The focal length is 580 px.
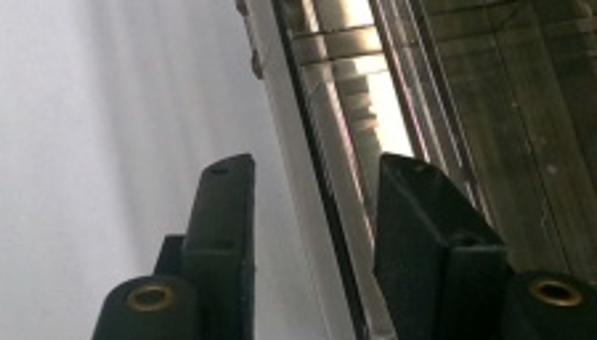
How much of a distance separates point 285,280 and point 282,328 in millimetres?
17

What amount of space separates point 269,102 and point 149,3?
6.3 centimetres

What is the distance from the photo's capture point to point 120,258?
0.20m

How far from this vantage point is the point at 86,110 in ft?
0.69

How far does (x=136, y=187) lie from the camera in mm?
207

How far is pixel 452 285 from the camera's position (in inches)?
2.98

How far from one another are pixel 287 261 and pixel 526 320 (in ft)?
0.48

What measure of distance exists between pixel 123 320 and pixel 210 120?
157mm

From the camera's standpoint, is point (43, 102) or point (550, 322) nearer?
point (550, 322)

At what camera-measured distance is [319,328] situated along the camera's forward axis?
20.8cm

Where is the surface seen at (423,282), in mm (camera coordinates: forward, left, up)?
(81, -17, -16)

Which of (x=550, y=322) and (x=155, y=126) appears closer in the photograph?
(x=550, y=322)

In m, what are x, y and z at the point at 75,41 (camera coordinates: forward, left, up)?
(0.214, 0.085, 0.049)

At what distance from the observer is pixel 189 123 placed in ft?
0.71

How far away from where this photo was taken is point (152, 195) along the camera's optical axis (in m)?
0.21

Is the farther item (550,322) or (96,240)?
(96,240)

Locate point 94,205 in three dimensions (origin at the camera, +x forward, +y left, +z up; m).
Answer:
(0.203, 0.073, -0.013)

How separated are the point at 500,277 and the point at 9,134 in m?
0.18

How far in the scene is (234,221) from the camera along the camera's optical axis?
0.268 ft

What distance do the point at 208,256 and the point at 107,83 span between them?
0.16 meters

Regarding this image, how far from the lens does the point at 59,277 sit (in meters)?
0.20
